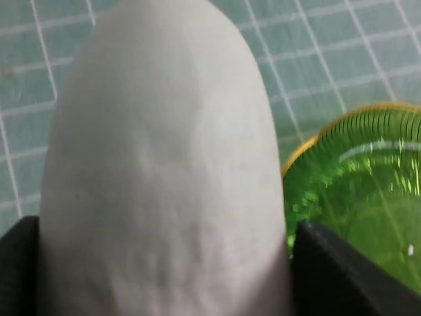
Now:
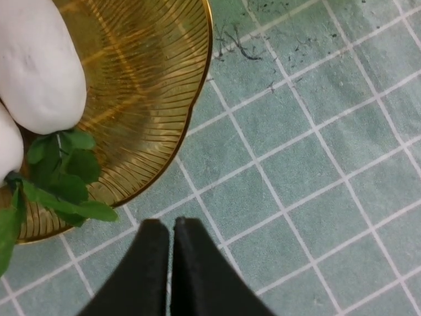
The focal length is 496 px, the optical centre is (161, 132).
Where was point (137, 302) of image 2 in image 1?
on the gripper
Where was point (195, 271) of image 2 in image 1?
on the gripper
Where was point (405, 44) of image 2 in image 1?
out of view
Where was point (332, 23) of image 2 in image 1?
out of view
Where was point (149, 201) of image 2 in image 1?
out of view
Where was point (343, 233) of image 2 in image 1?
out of view
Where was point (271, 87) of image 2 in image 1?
out of view
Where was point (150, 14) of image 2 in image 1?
out of view
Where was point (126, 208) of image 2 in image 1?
out of view
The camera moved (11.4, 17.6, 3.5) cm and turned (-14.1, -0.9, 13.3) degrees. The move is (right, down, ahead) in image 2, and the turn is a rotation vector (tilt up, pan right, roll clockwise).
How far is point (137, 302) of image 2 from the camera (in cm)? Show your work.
Match in image 1: it moves with the camera, so can't triangulate
Estimated depth ~ 7.9 cm
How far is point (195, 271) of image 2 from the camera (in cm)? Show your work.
Match in image 1: it moves with the camera, so can't triangulate
Estimated depth ~ 9.0 cm
